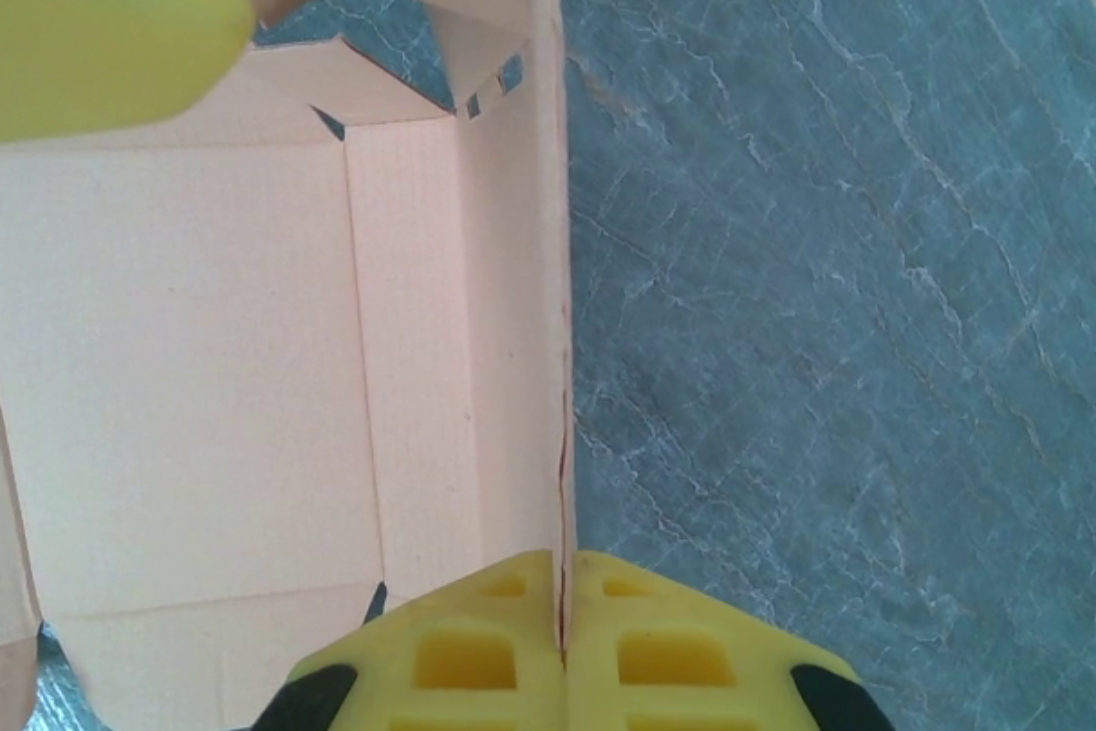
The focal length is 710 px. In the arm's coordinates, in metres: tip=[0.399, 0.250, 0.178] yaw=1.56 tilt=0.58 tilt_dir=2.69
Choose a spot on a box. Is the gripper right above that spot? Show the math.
Box: pixel (186, 383)
Spot straight below the gripper: (462, 463)
Error right in the picture ~ -0.078 m
Error up in the picture ~ 0.024 m
Picture right, in the arm's axes = (cos(yaw), sin(yaw)) = (cos(1.56), sin(1.56)) = (0.011, 1.000)
Picture up, in the arm's axes = (-sin(yaw), cos(yaw)) = (-1.000, 0.011)
Move = error right * picture right + error up * picture up = -0.078 * (0.011, 1.000) + 0.024 * (-1.000, 0.011) = (-0.025, -0.078) m
Target = tip + move = (0.399, 0.250) + (-0.025, -0.078) = (0.374, 0.172) m
Length of the move = sqrt((-0.025)**2 + (-0.078)**2) = 0.082 m
Lined up (within 0.02 m)? 0.082 >= 0.02, so no
